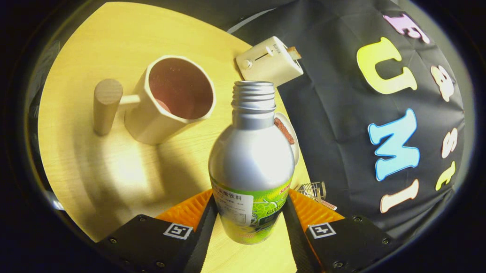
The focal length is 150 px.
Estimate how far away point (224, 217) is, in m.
0.116
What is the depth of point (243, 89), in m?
0.087
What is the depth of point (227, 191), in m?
0.094
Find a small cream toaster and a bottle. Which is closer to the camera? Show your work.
Small cream toaster: at (267, 62), depth ~ 40.5 cm
Bottle: at (251, 161), depth ~ 8.8 cm
Compare the depths: 8.8 < 40.5
Answer: bottle
